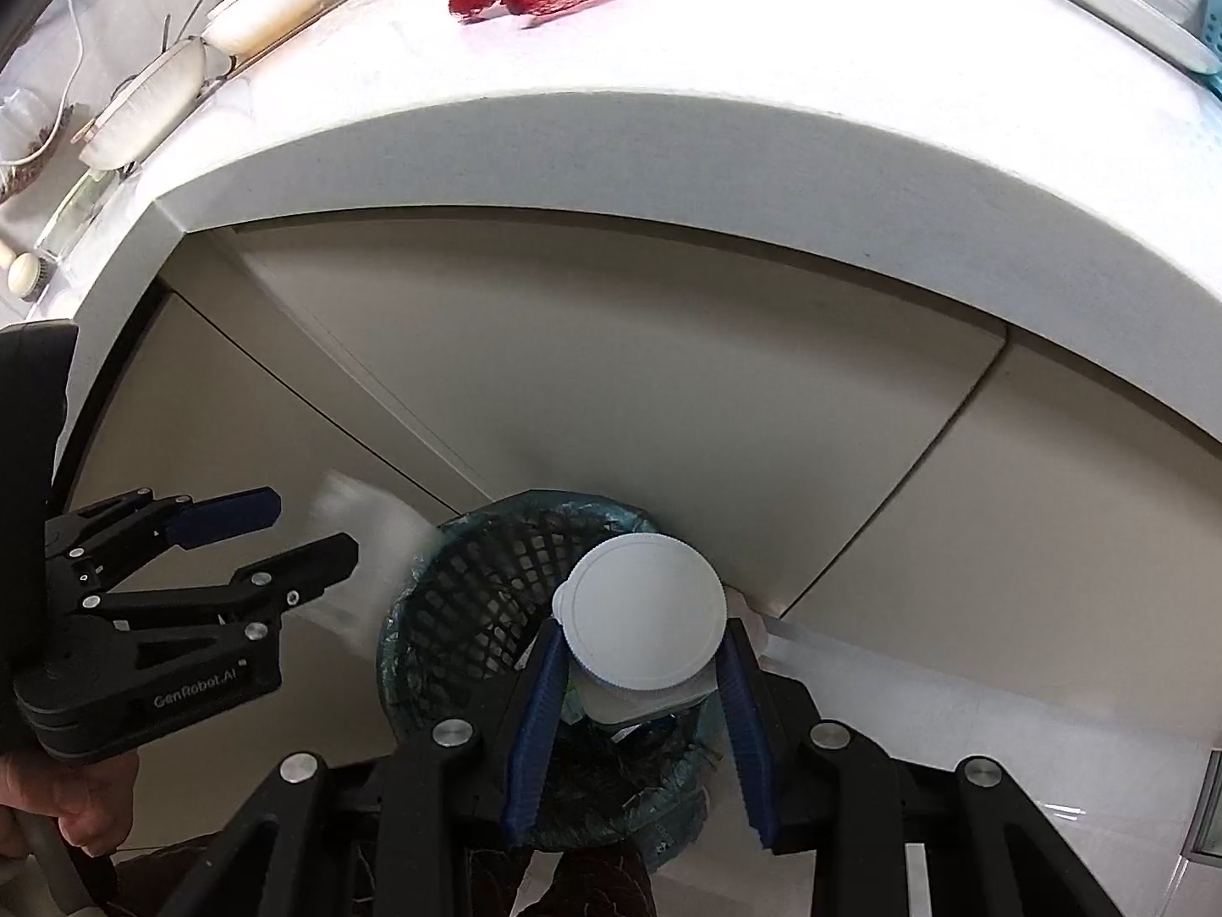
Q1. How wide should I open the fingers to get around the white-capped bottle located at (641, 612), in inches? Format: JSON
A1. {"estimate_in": 1.4}

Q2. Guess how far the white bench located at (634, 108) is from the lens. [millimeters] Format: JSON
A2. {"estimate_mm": 84}

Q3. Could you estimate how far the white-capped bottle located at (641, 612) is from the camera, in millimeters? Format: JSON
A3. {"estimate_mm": 111}

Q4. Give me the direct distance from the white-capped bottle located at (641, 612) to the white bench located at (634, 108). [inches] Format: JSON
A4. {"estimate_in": 4.2}

